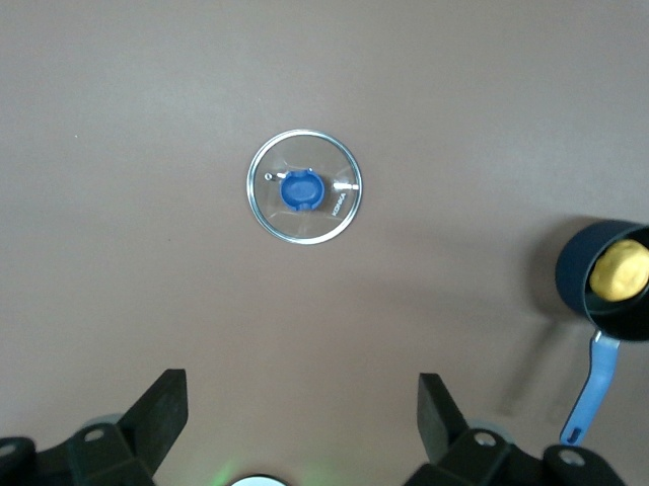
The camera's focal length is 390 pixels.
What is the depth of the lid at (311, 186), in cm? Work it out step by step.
Physical span: about 17.2 cm
Edge pixels: (247, 186), (361, 186)
Span in pixels = 361 - 247 = 114 px
Depth = focal length * physical span / span in pixels = 390 * 17.2 / 114 = 58.8 cm
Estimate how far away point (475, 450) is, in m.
0.101
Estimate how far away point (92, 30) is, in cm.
56.0
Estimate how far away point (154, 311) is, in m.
0.644
